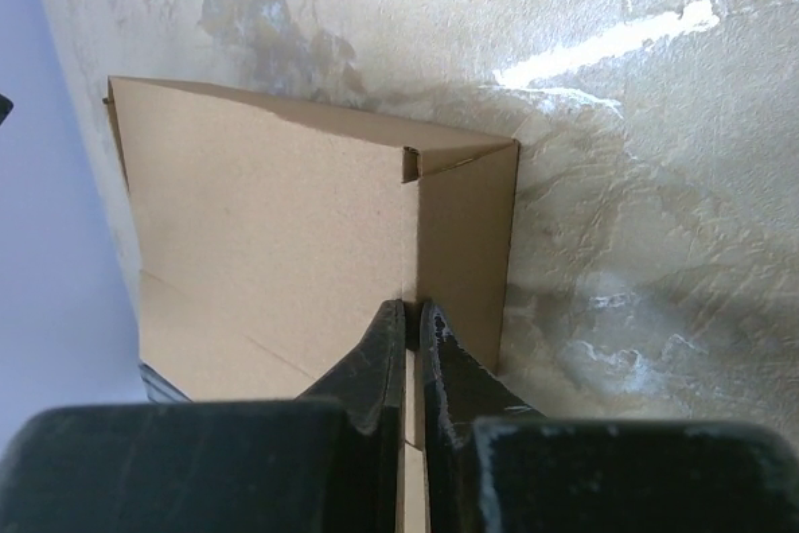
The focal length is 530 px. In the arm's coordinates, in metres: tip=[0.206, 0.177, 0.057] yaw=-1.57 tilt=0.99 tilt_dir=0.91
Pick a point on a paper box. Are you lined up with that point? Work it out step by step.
Paper box: pixel (288, 214)
Where the gripper would land if lowered straight down: (473, 291)
Gap right in the picture ~ -0.045 m
Gap up in the picture ~ 0.022 m
Picture right, in the arm's axes = (cos(yaw), sin(yaw)) = (cos(-1.57), sin(-1.57)) = (0.001, -1.000)
Picture up, in the arm's axes = (-sin(yaw), cos(yaw)) = (1.000, 0.001)
Move = gap right * picture right + gap up * picture up = -0.045 * (0.001, -1.000) + 0.022 * (1.000, 0.001) = (0.022, 0.045) m
New position = tip + move = (0.206, 0.177) + (0.022, 0.045) = (0.228, 0.222) m
Length of the move = sqrt(0.022**2 + 0.045**2) = 0.050 m
Lined up (within 0.02 m)? 0.050 >= 0.02, so no
